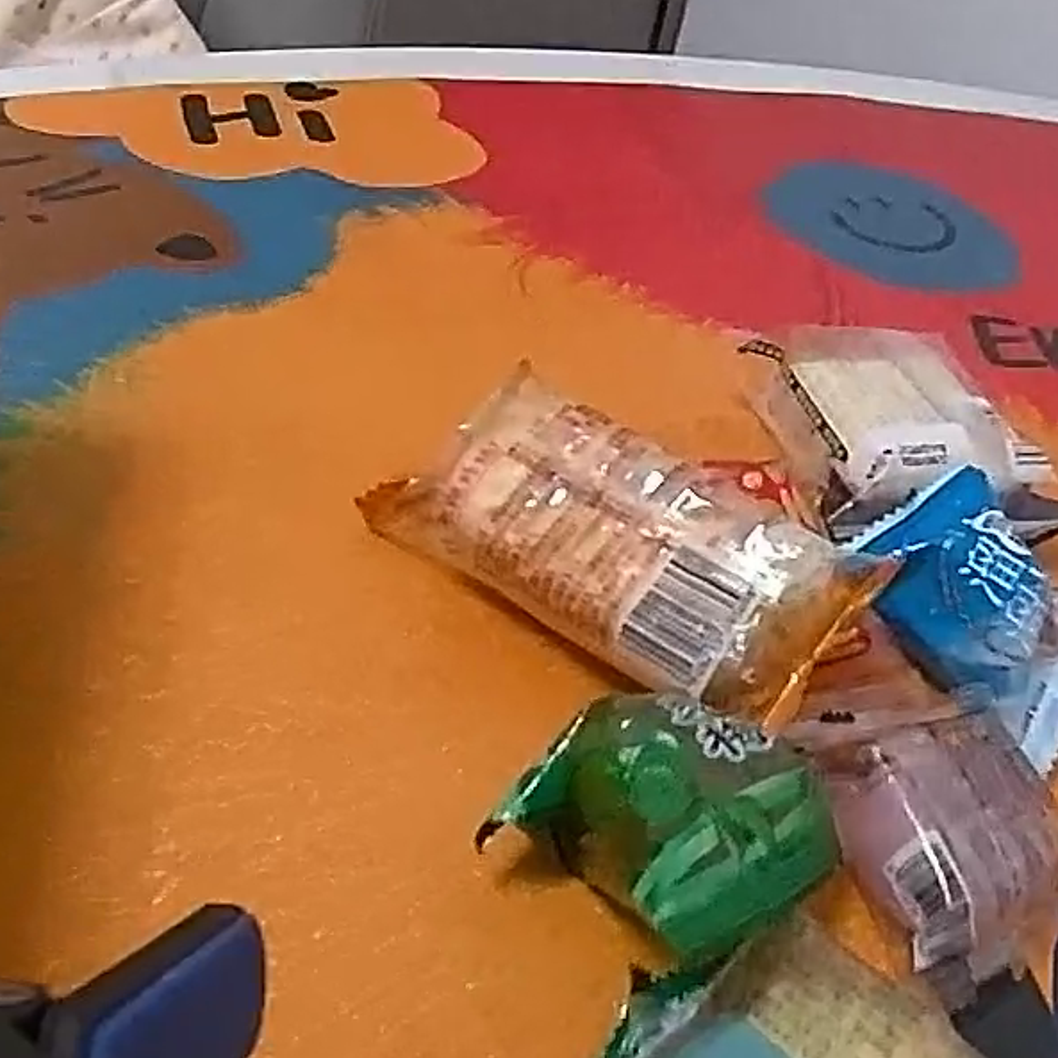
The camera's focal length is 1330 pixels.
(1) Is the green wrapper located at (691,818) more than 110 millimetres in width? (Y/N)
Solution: N.
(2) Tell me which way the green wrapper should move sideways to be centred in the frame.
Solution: left
